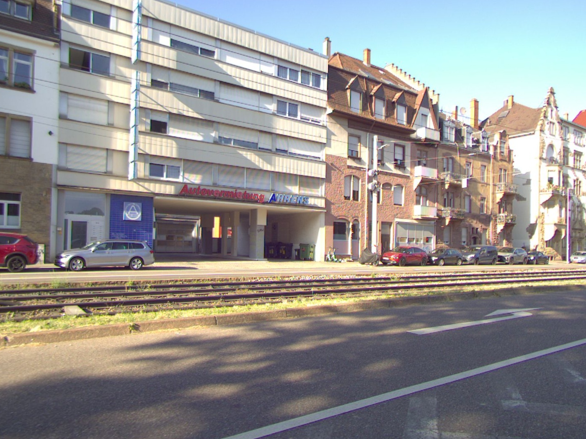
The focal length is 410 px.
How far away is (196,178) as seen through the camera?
27.3 metres

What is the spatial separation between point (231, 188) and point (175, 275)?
44.8 ft

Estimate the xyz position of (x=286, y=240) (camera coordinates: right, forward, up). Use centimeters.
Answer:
(-62, 3682, -175)

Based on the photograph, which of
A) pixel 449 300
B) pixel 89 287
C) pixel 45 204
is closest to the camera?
pixel 449 300

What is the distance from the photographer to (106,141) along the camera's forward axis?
77.5 feet

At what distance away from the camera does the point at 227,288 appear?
1272 centimetres

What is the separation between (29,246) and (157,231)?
2645 cm

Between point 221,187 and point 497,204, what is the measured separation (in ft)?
119

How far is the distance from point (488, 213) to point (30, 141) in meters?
45.5

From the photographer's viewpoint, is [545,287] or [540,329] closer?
[540,329]

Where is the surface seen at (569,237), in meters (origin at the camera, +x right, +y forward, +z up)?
(39.27, 62.30, -2.54)

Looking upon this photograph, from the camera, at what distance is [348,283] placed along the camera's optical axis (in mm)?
15896

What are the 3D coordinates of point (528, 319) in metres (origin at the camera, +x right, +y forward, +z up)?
(4.31, 7.92, -1.77)

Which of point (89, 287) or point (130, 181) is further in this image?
point (130, 181)

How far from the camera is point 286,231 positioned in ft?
121

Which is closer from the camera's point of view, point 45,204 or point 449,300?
point 449,300

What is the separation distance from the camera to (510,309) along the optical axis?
8935mm

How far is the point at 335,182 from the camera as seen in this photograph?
34821mm

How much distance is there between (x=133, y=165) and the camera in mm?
23318

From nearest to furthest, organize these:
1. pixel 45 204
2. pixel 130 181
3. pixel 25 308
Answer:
pixel 25 308, pixel 45 204, pixel 130 181

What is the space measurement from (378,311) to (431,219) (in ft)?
120

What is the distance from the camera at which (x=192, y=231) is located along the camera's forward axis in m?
46.1

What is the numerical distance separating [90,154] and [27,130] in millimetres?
3321
